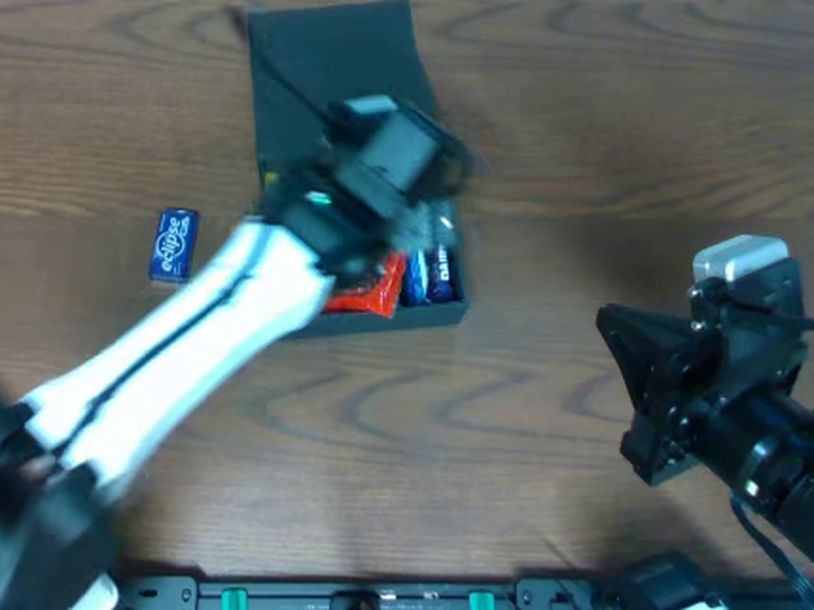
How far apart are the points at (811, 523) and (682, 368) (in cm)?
9.5
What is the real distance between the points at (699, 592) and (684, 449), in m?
0.269
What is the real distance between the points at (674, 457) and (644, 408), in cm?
3.7
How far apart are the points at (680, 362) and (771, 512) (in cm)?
8.6
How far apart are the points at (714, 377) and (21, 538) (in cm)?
36.1
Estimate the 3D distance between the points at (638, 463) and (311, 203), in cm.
24.0
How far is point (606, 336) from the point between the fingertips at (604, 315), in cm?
1.4
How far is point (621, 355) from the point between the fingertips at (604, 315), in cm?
3.0
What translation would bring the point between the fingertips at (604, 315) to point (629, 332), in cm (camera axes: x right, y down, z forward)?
0.4, 0.8, -3.2
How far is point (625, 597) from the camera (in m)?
0.684
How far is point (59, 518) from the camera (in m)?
0.405
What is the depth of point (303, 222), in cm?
52.4
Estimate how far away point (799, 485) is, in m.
0.415
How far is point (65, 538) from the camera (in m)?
0.404
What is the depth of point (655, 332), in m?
0.494
